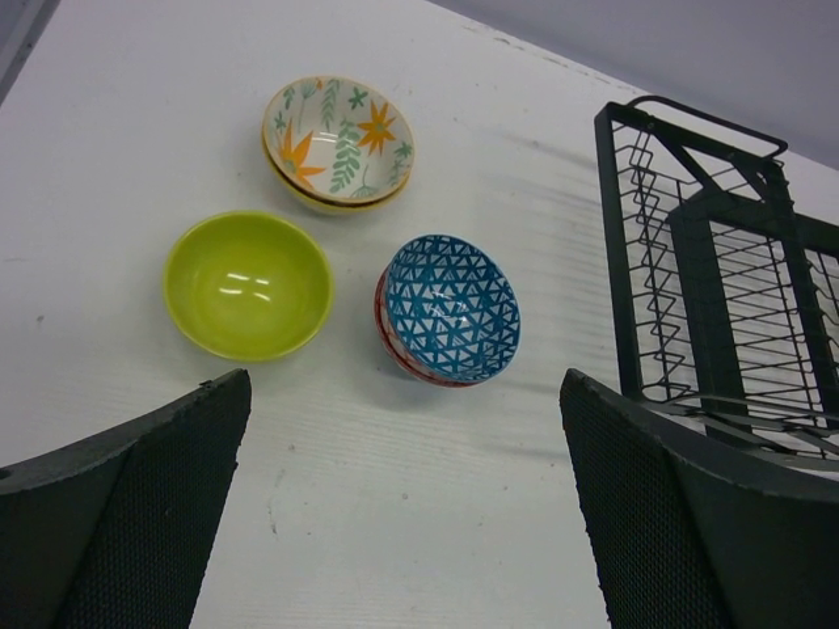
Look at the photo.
| gripper-closest of the dish rack located at <709, 330> and the blue bowl located at <452, 308> | the blue bowl |
